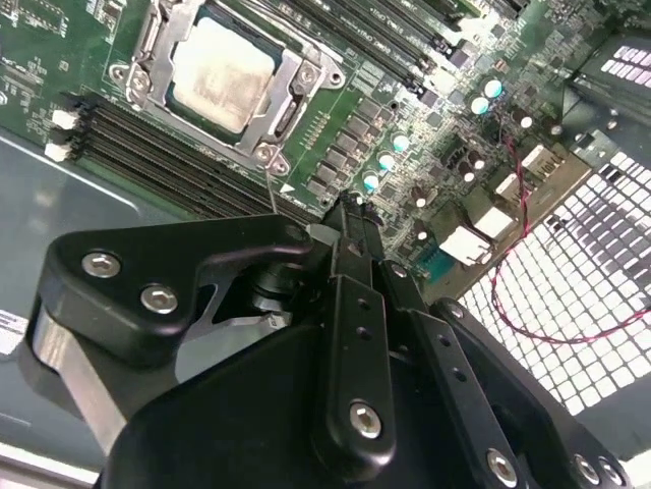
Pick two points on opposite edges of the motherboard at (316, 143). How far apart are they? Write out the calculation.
Real size ~ 28.1 cm
Endpoints: (37, 143), (557, 143)
Size in the image = 557 - 37 = 520 px
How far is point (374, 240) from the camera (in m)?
0.14
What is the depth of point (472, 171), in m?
0.21
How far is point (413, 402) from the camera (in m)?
0.08
